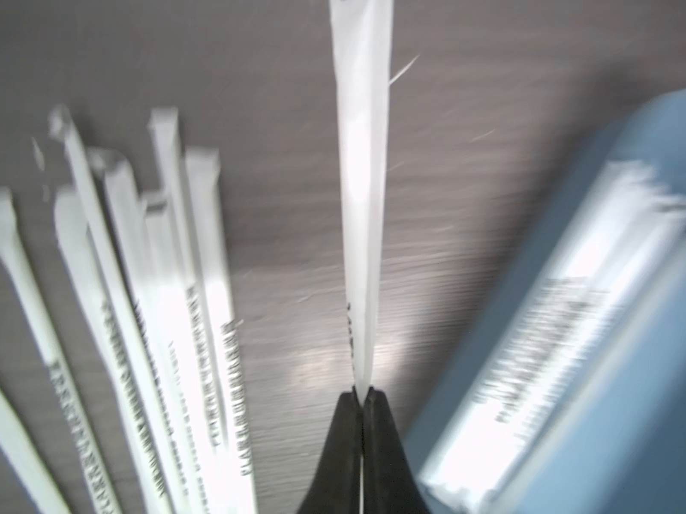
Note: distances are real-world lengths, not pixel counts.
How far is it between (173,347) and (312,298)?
0.265ft

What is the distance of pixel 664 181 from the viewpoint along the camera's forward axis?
0.592 ft

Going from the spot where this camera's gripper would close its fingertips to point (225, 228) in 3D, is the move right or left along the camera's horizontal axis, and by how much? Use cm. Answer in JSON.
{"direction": "left", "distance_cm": 6.9}

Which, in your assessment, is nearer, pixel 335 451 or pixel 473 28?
pixel 335 451

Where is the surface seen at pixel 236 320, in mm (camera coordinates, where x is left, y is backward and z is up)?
(61, -170, -34)

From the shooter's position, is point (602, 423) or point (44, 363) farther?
point (602, 423)

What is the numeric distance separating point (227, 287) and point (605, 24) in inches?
10.88

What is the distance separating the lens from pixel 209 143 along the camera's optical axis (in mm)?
156

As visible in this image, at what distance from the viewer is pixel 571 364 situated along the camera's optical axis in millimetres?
193

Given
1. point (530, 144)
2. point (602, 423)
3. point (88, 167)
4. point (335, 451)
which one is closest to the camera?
point (335, 451)

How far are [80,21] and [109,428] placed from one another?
201 mm

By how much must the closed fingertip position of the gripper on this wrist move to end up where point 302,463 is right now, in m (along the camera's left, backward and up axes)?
(0.029, -0.090, -0.074)

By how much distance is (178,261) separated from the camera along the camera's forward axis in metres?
0.16

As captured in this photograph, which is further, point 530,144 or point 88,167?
point 530,144

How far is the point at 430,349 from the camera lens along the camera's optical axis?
185 mm

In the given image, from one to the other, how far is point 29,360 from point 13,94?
4.99 inches

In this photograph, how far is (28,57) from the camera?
0.14m

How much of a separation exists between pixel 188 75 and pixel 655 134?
26.3 centimetres

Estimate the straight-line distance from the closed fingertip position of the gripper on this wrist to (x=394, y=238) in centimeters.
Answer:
10.1

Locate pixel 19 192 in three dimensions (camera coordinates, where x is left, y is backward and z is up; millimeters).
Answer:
(162, -150, 31)

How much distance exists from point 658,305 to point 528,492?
15.6cm

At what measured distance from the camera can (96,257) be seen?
0.516 ft

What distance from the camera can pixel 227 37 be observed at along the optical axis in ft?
0.49

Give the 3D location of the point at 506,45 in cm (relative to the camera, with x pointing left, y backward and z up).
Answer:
(-9.8, -16.6, 11.9)

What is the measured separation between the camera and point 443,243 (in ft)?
0.58

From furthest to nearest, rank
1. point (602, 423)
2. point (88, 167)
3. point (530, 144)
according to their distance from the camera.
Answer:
point (602, 423)
point (530, 144)
point (88, 167)

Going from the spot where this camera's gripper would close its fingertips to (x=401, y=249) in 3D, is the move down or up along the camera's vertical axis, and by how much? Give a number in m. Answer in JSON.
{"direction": "up", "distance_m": 0.053}
